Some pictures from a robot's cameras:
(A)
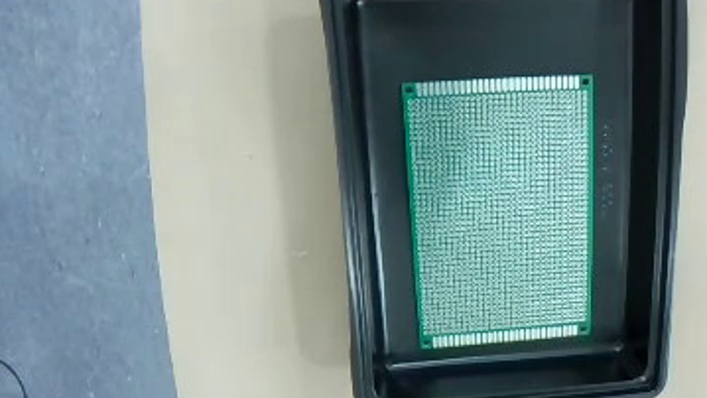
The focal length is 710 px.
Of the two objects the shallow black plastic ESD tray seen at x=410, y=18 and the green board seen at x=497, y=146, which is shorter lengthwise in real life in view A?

the green board

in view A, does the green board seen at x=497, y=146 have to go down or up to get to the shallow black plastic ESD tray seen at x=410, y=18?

up

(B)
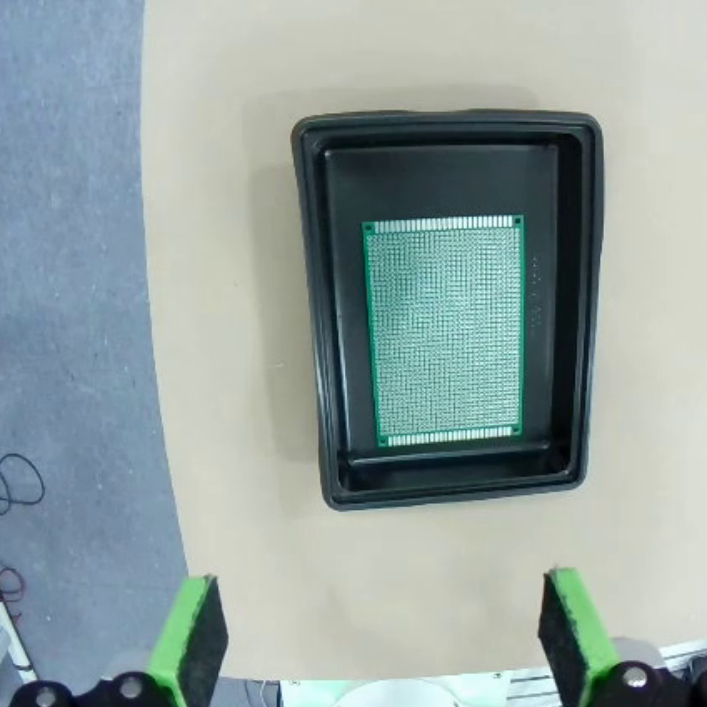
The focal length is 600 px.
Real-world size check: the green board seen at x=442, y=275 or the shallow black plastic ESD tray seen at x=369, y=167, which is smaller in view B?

the green board

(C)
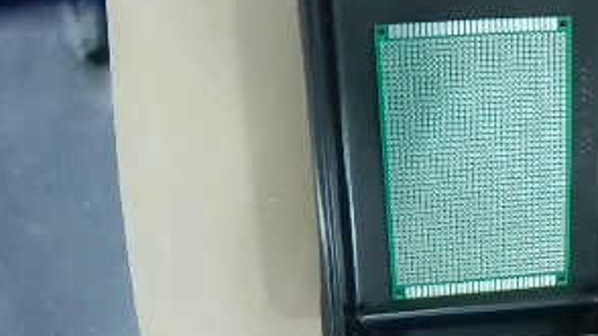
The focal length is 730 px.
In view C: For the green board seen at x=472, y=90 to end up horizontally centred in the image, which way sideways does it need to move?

left

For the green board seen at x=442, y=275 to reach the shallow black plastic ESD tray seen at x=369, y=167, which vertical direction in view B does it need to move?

up

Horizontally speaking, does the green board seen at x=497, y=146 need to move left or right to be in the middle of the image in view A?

left

